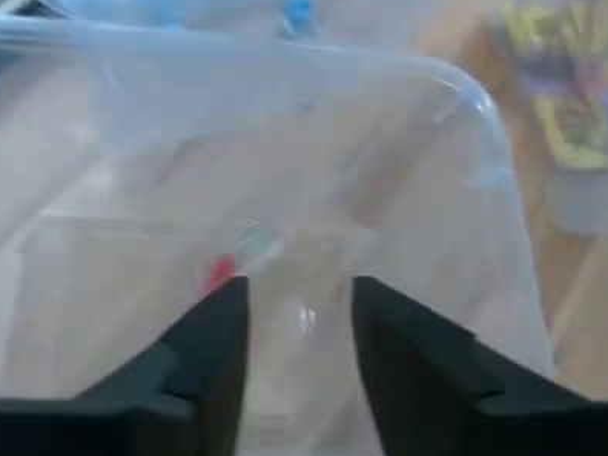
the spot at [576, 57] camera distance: 0.443m.
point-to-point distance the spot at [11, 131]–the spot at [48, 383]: 0.167m.
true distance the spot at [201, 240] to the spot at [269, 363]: 0.088m.
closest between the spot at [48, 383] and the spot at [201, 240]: The spot at [48, 383].
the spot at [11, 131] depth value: 0.316m.
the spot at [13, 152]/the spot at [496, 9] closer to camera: The spot at [13, 152].
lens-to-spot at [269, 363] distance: 0.303m.
